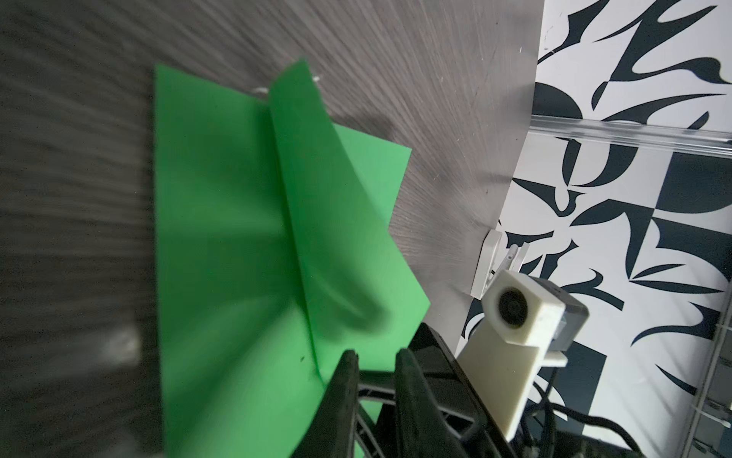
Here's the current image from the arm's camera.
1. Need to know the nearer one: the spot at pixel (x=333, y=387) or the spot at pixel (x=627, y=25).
the spot at pixel (x=333, y=387)
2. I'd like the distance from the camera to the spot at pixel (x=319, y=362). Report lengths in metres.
0.115 meters
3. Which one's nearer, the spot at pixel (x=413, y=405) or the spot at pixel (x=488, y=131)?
the spot at pixel (x=413, y=405)
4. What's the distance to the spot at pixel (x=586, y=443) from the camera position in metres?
0.155 meters
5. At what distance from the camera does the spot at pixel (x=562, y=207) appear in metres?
0.652 meters
